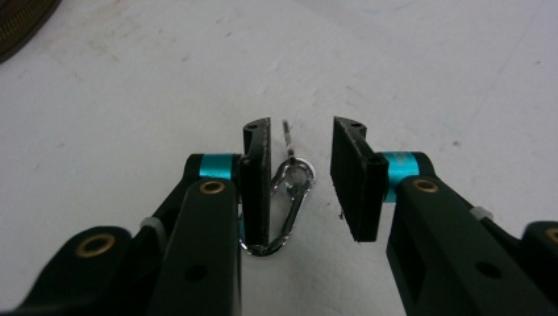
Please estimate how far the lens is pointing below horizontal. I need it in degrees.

63

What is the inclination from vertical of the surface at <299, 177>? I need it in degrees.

90

